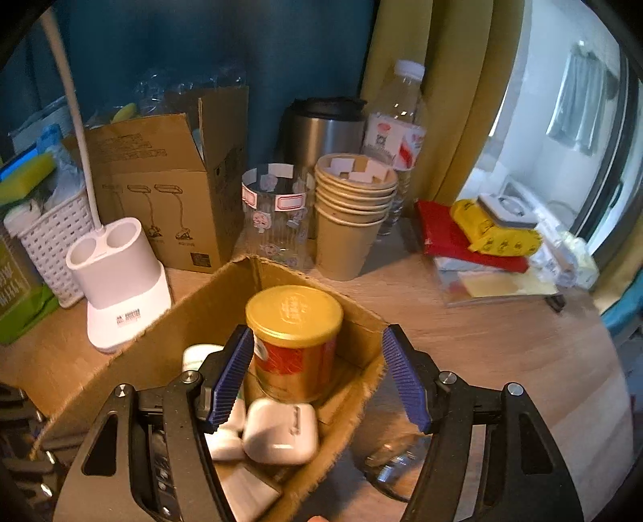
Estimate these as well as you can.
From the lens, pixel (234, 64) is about 184 millimeters away.
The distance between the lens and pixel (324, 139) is 224 millimeters.
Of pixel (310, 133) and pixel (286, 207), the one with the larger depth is pixel (310, 133).
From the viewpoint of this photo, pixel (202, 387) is 69 millimeters away.
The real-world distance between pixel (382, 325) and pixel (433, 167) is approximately 262 millimeters.
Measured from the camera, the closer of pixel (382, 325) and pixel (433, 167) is pixel (382, 325).
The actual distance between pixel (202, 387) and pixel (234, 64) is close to 277 millimeters.
